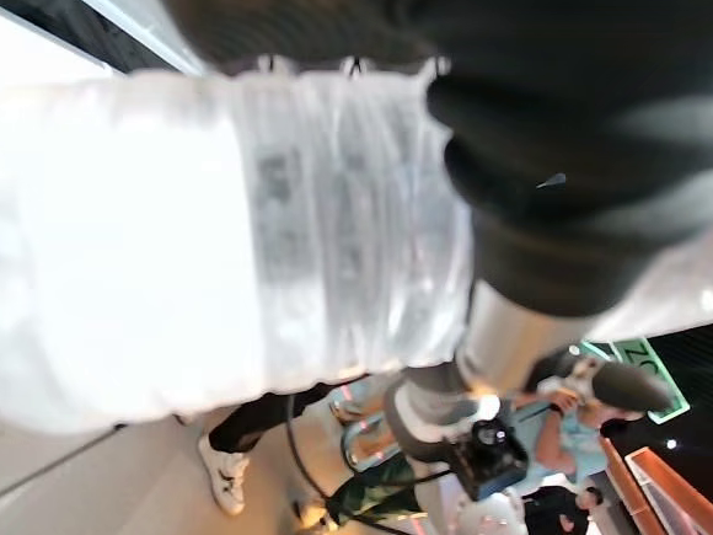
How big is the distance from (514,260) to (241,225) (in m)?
0.051

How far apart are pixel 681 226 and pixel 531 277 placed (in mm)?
21

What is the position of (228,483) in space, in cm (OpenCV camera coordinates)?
(-40.1, 67.6, 117.4)

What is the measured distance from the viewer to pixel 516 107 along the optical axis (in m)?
0.045

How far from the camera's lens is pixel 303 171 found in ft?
0.234

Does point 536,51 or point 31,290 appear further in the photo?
point 31,290

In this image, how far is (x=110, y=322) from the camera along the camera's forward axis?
0.248 ft

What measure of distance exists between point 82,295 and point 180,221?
2.2cm

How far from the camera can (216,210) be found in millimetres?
75

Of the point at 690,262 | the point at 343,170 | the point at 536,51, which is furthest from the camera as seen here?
the point at 690,262

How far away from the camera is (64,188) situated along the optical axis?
67mm

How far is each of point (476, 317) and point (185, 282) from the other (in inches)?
2.36

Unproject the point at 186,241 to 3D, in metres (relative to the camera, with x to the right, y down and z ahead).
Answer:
(-0.031, -0.005, 0.071)

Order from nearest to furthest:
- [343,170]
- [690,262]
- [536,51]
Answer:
[536,51] → [343,170] → [690,262]

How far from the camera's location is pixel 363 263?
7.3cm

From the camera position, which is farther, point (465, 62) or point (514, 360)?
point (514, 360)

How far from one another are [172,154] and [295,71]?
2.8 centimetres

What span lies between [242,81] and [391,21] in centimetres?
3.8

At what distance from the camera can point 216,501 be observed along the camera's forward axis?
1.161m

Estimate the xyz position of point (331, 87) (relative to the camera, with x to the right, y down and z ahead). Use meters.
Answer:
(-0.004, -0.031, 0.068)

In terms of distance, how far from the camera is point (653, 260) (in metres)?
0.060

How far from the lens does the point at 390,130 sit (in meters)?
0.068
